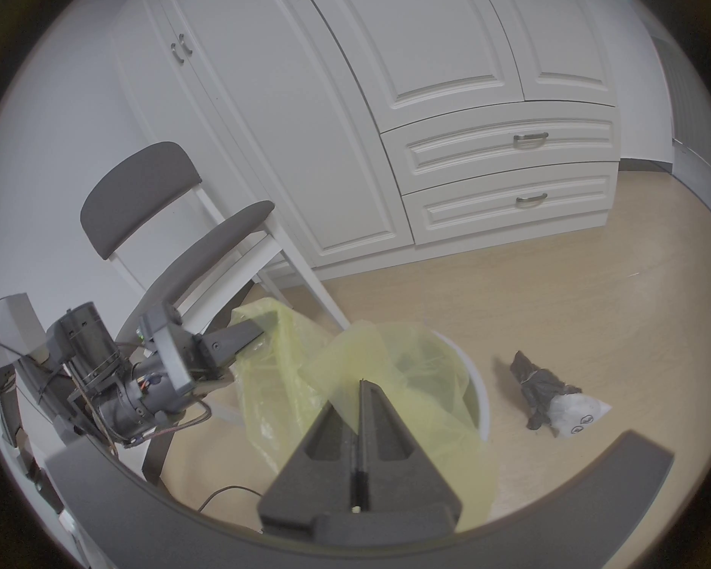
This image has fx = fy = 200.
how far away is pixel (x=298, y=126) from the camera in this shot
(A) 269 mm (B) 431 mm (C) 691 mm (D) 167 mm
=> (B)
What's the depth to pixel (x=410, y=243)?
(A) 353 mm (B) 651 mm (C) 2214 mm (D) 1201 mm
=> (B)
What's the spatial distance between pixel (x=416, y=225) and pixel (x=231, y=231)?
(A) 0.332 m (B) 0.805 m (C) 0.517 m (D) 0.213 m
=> (C)
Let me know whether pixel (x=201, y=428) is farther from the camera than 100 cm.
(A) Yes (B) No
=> (B)
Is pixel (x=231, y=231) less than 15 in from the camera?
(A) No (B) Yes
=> (B)
